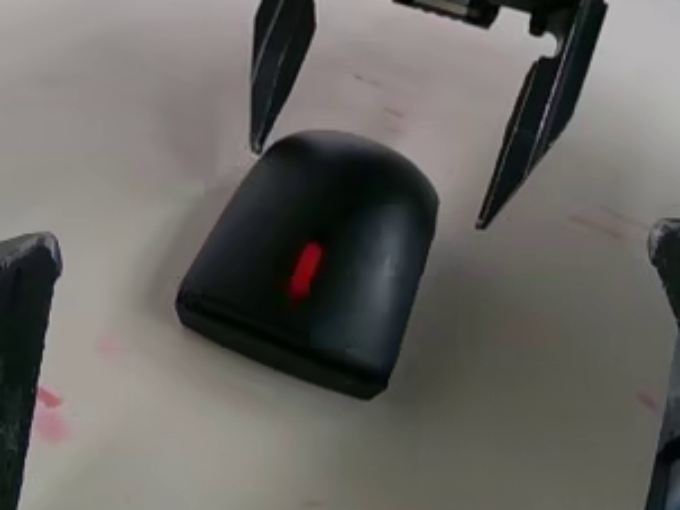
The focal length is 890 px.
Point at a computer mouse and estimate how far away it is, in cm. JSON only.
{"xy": [306, 275], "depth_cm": 22.7}
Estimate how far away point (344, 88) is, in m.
0.395
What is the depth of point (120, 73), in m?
0.354
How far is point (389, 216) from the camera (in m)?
0.254
